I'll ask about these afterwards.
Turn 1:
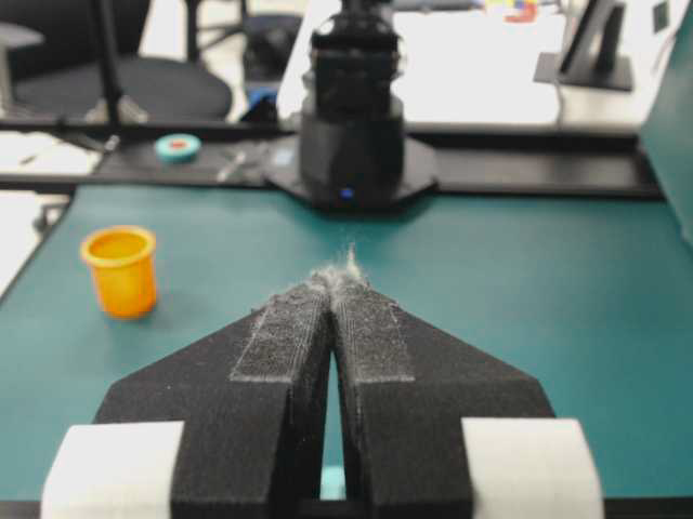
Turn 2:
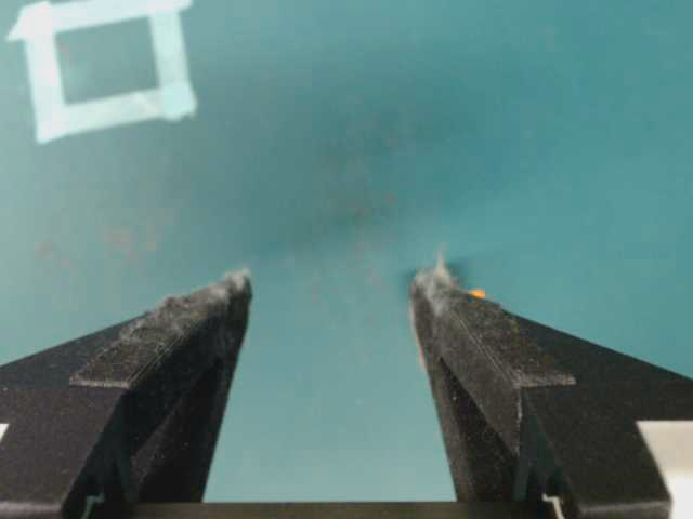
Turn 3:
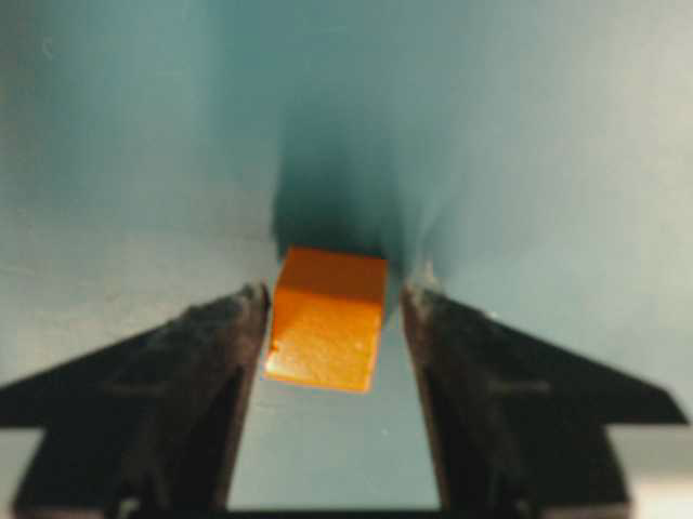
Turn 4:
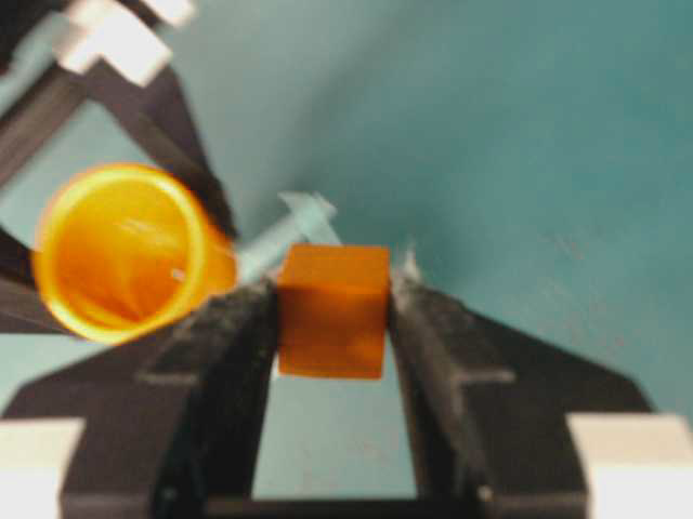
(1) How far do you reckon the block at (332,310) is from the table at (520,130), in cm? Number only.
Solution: 17.9
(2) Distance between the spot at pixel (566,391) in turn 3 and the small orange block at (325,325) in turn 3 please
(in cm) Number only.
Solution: 7.1
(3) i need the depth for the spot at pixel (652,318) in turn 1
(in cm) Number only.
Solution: 61.5
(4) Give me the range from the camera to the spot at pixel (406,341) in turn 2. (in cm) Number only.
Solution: 28.2
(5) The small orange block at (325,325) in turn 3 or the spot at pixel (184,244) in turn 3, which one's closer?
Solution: small orange block at (325,325) in turn 3
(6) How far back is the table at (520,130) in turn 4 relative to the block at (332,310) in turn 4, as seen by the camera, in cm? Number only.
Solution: 14.8
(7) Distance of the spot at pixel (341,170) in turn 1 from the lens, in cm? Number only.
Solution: 77.2
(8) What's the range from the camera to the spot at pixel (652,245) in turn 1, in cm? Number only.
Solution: 72.8
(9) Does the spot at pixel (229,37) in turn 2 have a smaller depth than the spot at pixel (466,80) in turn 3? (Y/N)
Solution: N.
